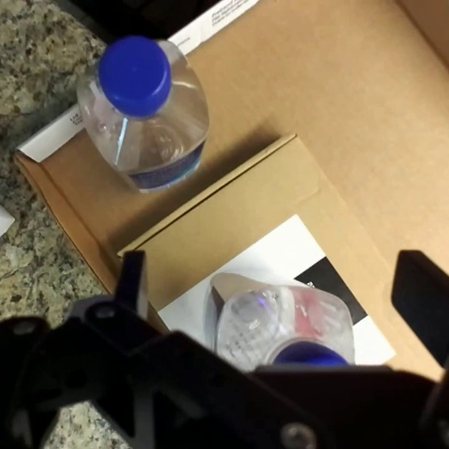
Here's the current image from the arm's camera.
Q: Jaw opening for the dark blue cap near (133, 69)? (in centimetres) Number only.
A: 2.9
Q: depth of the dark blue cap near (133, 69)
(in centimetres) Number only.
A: 18.5
